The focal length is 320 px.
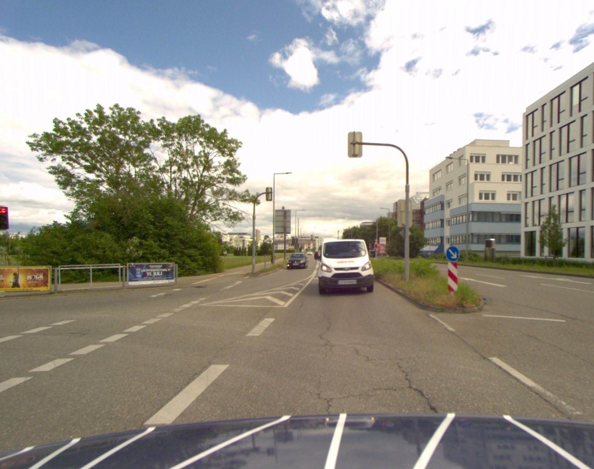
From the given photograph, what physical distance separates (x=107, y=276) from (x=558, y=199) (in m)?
39.7

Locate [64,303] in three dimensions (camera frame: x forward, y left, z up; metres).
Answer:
(12.09, 7.75, -2.40)

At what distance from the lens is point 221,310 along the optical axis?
9623 millimetres

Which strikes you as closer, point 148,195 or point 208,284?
point 208,284

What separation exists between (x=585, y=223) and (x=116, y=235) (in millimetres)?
38270

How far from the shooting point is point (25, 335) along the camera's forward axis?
7671 millimetres

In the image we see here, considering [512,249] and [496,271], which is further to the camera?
[512,249]

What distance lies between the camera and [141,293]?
553 inches

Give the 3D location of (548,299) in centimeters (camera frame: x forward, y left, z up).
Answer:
(869, -777, -198)

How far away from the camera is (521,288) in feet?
37.3

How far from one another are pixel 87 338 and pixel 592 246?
36301 millimetres

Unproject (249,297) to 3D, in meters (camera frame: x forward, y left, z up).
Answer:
(12.11, 1.66, -2.37)

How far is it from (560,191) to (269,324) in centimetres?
3622

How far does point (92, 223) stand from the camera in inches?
866

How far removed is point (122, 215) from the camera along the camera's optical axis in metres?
22.9

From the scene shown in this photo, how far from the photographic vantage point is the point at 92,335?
734 centimetres

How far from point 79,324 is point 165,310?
2.02m

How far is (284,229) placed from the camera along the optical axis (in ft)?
154

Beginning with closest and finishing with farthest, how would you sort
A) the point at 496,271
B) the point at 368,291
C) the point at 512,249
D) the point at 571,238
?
the point at 368,291
the point at 496,271
the point at 571,238
the point at 512,249

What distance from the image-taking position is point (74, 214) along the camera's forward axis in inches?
802

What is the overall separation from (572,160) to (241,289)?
34284 mm

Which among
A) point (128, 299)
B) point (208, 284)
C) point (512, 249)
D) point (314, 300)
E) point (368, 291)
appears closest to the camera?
point (314, 300)

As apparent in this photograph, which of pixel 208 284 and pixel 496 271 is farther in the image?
pixel 496 271
